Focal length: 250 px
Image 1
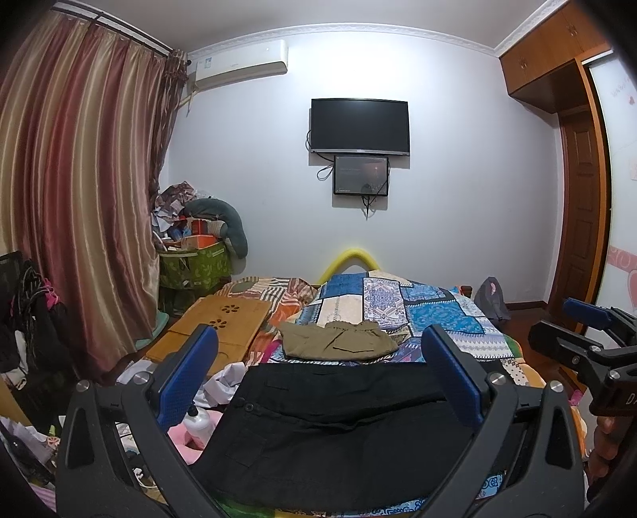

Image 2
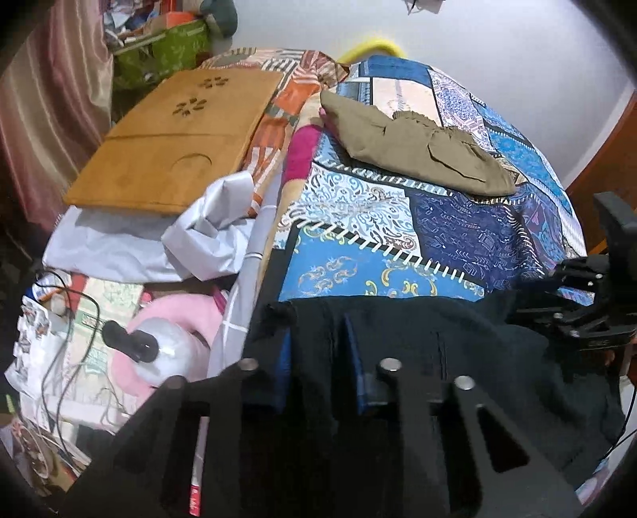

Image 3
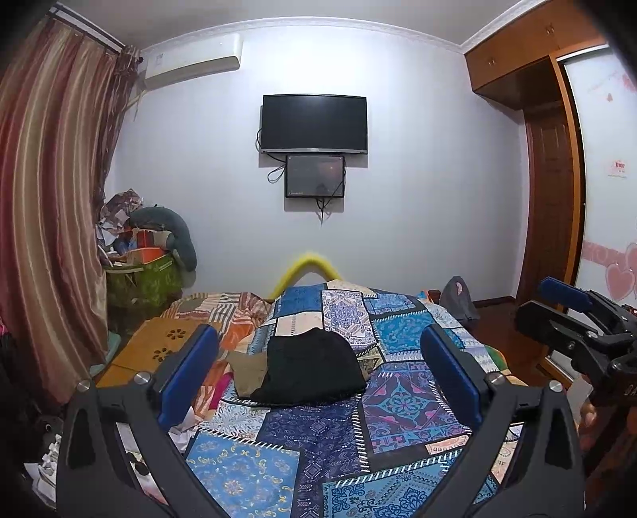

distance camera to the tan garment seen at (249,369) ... 55.8 centimeters.
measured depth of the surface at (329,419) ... 42.1 centimeters.
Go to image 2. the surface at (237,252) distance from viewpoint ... 27.5 centimeters.
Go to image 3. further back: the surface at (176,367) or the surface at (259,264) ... The surface at (259,264).
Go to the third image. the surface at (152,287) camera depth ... 128.2 centimeters.
